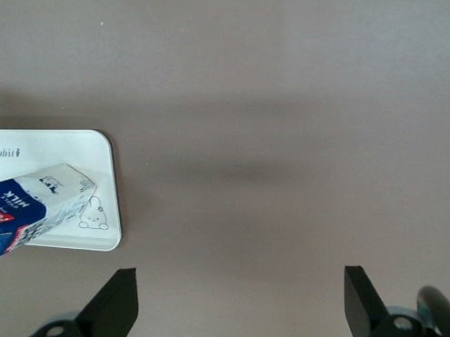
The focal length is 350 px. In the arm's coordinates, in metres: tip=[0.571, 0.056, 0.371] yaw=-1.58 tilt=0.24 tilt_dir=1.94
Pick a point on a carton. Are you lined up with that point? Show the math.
Carton: at (14, 211)
Spot straight below the gripper: (309, 135)
Gap right in the picture ≈ -0.379 m
Gap up in the picture ≈ -0.086 m
Picture right, in the arm's axes = (cos(yaw), sin(yaw)) = (cos(-1.58), sin(-1.58)) = (-0.009, -1.000)
Picture up, in the arm's axes = (-sin(yaw), cos(yaw)) = (1.000, -0.009)
Move = gap right × picture right + gap up × picture up = -0.379 × (-0.009, -1.000) + (-0.086) × (1.000, -0.009) = (-0.083, 0.380) m
Target = tip + move = (0.571, 0.056) + (-0.083, 0.380) = (0.488, 0.436) m
Length of the move = √((-0.083)² + 0.380²) = 0.389 m
Lined up (within 0.02 m)? 0.389 ≥ 0.02, so no
